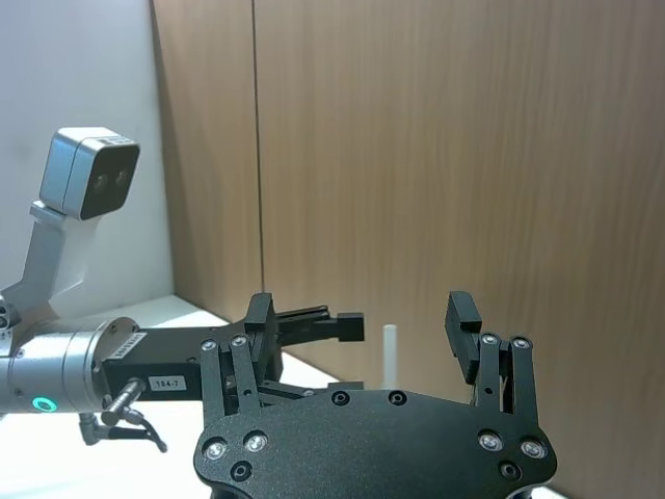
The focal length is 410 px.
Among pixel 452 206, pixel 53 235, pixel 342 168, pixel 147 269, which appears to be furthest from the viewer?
pixel 147 269

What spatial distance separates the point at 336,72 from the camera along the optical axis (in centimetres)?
54.5

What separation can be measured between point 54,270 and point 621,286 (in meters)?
0.417

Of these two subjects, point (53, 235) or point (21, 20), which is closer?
point (53, 235)

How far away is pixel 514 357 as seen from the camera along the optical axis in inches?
5.88

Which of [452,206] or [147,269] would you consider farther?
[147,269]

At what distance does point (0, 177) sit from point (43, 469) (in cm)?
61.3

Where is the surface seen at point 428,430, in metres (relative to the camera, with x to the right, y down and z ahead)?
(0.025, 0.048, 0.108)

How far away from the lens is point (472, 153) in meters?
0.421

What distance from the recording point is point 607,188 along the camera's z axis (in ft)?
1.116

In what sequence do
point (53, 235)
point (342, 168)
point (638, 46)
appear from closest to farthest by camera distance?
point (53, 235) → point (638, 46) → point (342, 168)

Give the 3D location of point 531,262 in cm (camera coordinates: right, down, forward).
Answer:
(19.0, 1.3, 39.1)

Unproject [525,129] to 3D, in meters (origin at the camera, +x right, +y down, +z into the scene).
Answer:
(0.179, -0.112, 0.380)

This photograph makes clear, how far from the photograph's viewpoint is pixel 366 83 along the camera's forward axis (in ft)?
1.676

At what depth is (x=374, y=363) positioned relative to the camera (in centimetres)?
55.9

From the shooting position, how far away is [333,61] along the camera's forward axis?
21.55 inches

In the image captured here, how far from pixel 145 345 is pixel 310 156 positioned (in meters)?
0.417

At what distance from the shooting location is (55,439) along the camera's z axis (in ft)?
1.661

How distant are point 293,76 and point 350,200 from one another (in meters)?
0.217

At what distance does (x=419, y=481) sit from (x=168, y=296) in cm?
105.8

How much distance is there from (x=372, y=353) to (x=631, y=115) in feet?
1.281

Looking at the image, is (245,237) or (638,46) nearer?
(638,46)

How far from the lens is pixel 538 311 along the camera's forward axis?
392 millimetres
